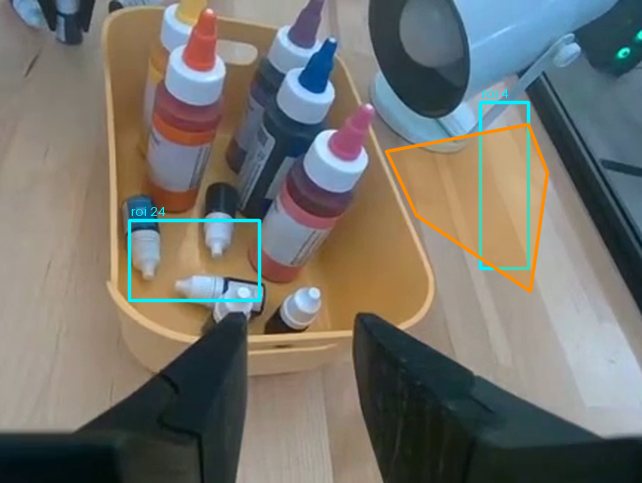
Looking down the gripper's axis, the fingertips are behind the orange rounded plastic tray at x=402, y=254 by 0.130 metres.
